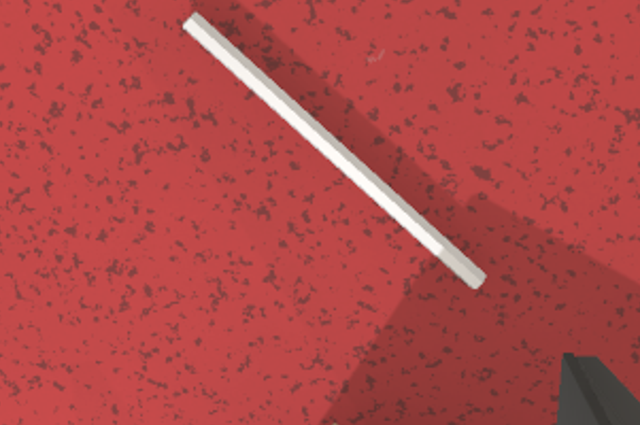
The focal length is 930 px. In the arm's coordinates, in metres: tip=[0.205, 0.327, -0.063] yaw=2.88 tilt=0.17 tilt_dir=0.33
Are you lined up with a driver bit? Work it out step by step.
Driver bit: pixel (332, 149)
Going straight down, the gripper lands at: (287, 299)
Gap right in the image ≈ 0.008 m
Gap up in the image ≈ 0.032 m
Image right, in the arm's axes = (cos(yaw), sin(yaw)) = (cos(2.88), sin(2.88)) = (-0.966, 0.259)
Image up, in the arm's axes = (-sin(yaw), cos(yaw)) = (-0.259, -0.966)
Move = gap right × image right + gap up × image up = 0.008 × (-0.966, 0.259) + 0.032 × (-0.259, -0.966) = (-0.016, -0.029) m
New position = tip + move = (0.205, 0.327) + (-0.016, -0.029) = (0.189, 0.298) m
Distance to move = √((-0.016)² + (-0.029)²) = 0.033 m
Lined up (within 0.02 m)? 0.033 ≥ 0.02, so no
